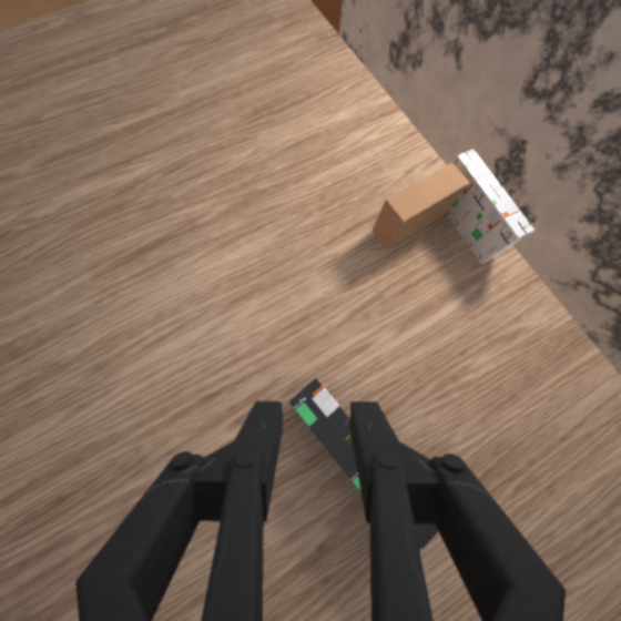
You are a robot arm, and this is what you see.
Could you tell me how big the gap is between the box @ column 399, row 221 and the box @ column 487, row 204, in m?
0.005 metres.
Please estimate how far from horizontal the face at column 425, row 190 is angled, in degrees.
0°.
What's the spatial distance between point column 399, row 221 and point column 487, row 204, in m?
0.103 metres.
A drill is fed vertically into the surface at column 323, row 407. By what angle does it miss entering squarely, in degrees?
0°.
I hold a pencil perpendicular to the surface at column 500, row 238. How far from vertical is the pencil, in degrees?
90°.
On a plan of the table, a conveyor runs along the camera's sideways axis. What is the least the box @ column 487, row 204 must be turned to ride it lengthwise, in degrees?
64°.
